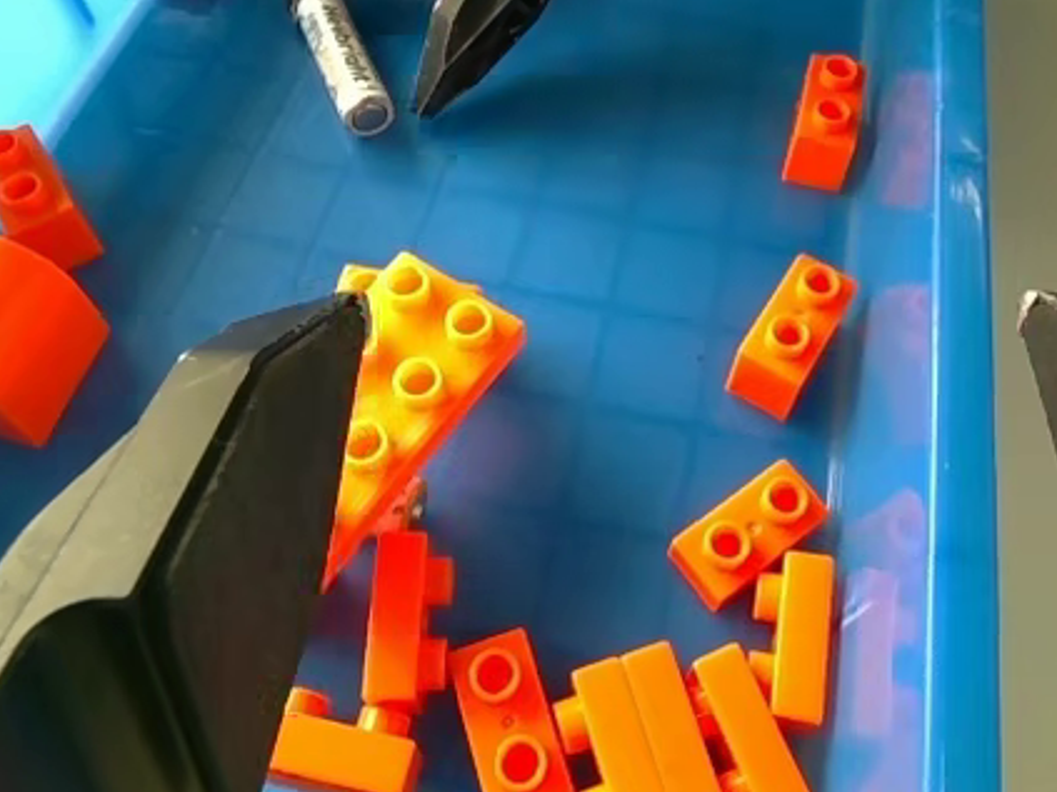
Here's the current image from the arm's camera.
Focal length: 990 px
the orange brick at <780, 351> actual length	3 cm.
